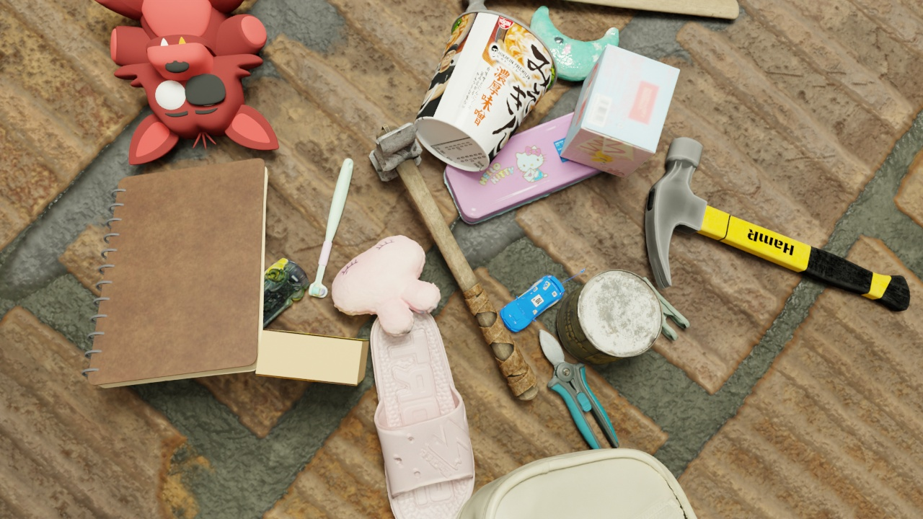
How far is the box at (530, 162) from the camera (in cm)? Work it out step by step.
Edges: (443, 176), (571, 122)
Physical span: about 15.4 cm
Span in pixels = sqrt((571 - 443)^2 + (176 - 122)^2) = 139 px
Focal length: about 660 px
Depth = focal length * physical span / span in pixels = 660 * 15.4 / 139 = 73.1 cm
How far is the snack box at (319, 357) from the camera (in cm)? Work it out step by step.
Edges: (258, 352), (366, 363)
Physical span: about 10.6 cm
Span in pixels = sqrt((366 - 258)^2 + (363 - 352)^2) = 109 px
Depth = focal length * physical span / span in pixels = 660 * 10.6 / 109 = 64.2 cm
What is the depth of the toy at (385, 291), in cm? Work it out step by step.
Edges: (339, 311), (417, 242)
Physical span: about 10.7 cm
Span in pixels = sqrt((417 - 339)^2 + (311 - 242)^2) = 104 px
Depth = focal length * physical span / span in pixels = 660 * 10.7 / 104 = 67.9 cm
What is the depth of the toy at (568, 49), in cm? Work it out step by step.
Edges: (531, 19), (618, 45)
Physical span: about 10.4 cm
Span in pixels = sqrt((618 - 531)^2 + (45 - 19)^2) = 91 px
Depth = focal length * physical span / span in pixels = 660 * 10.4 / 91 = 75.4 cm
